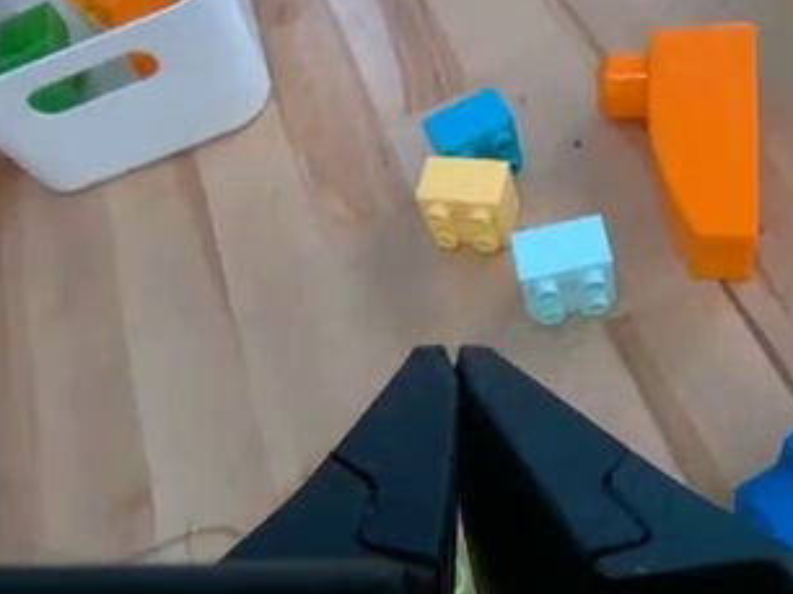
Q1. Were the yellow block at (x=462, y=193) swapped with the orange block at (x=682, y=86), would the yellow block at (x=462, y=193) move toward the left side of the frame?
a: no
b: yes
A1. a

Q2. After a horizontal flip of the picture, which one should I tell a viewer is the leftmost, the yellow block at (x=462, y=193) or the orange block at (x=682, y=86)?
a: the orange block
b: the yellow block
A2. a

Q3. Scanning the photo bottom row first and moving up, which gets encountered earlier, the orange block at (x=682, y=86) or the light blue block at (x=561, y=252)?
a: the orange block
b: the light blue block
A3. b

